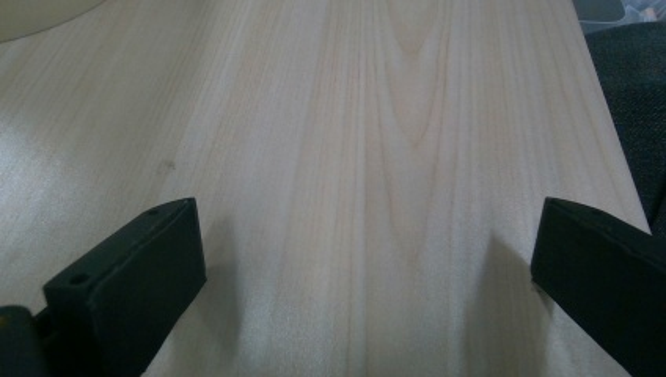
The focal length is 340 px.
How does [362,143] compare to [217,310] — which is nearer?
[217,310]

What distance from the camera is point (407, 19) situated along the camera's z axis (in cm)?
14.6

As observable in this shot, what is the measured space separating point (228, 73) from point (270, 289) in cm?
8.5

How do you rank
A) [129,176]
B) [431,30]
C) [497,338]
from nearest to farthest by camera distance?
[497,338] → [129,176] → [431,30]

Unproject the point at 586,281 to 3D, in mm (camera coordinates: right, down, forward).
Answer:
(53, 19, 70)

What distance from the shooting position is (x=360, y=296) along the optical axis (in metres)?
0.10

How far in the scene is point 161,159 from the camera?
0.374 ft

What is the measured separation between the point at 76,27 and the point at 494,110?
0.565ft

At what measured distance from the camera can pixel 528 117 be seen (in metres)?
0.12

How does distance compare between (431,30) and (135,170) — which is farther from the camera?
(431,30)

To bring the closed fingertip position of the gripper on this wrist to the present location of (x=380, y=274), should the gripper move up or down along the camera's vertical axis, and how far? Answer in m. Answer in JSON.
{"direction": "down", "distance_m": 0.017}

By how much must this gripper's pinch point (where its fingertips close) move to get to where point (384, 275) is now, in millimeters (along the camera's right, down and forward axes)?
(5, 17, -16)

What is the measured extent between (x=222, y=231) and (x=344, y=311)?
4.3 centimetres

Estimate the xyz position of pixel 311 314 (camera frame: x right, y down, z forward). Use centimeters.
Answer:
(-0.6, 3.4, 9.3)

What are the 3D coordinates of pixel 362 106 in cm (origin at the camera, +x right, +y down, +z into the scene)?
(1.0, -3.0, 12.5)

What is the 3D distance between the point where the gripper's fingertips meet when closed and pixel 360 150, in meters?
0.02

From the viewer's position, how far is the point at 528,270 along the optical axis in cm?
9.9

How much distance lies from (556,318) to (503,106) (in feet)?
0.24

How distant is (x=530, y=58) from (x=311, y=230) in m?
0.11

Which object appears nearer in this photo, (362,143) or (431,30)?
(362,143)

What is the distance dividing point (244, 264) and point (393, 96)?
0.08 meters

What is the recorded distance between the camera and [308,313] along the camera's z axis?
93mm

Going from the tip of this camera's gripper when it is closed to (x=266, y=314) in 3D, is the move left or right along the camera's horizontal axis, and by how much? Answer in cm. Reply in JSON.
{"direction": "left", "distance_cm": 2.8}

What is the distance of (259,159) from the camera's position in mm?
114

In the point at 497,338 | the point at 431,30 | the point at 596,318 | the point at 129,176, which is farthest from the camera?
the point at 431,30

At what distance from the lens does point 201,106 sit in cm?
12.4

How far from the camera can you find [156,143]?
117mm
